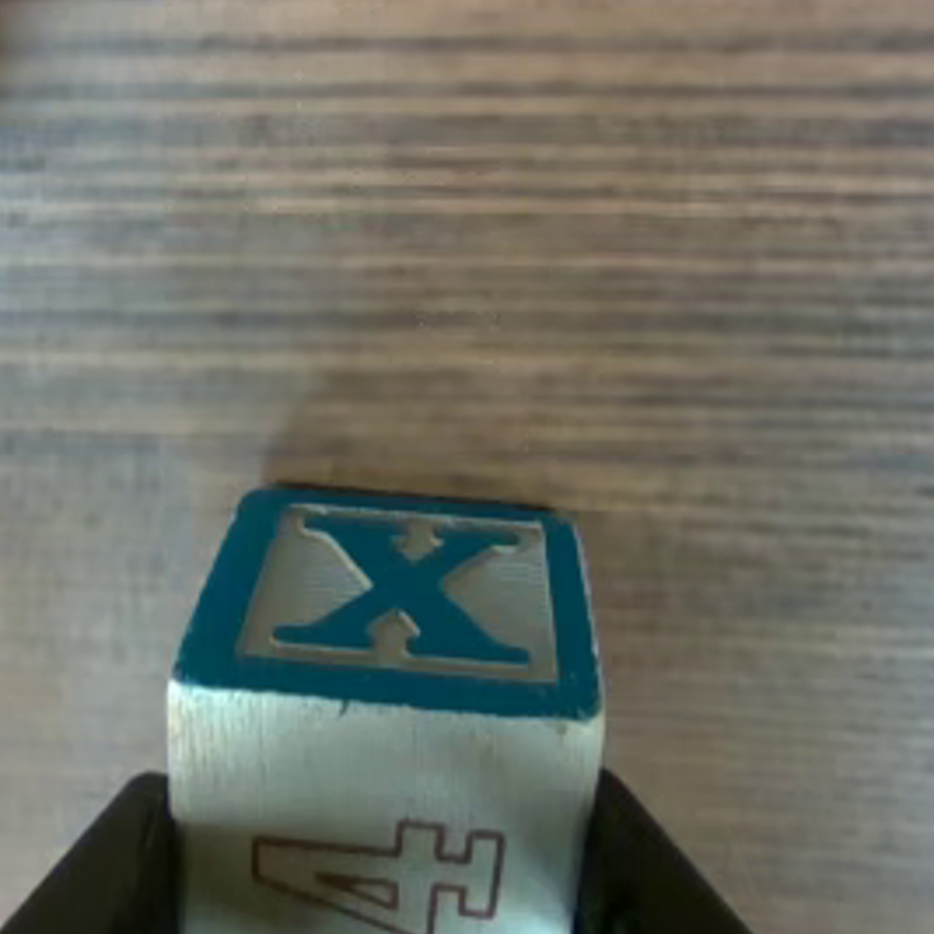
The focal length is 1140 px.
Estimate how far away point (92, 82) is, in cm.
9.1
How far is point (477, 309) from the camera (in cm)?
9.5
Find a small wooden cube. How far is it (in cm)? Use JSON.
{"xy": [383, 680], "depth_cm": 7.7}
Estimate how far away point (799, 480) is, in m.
0.098
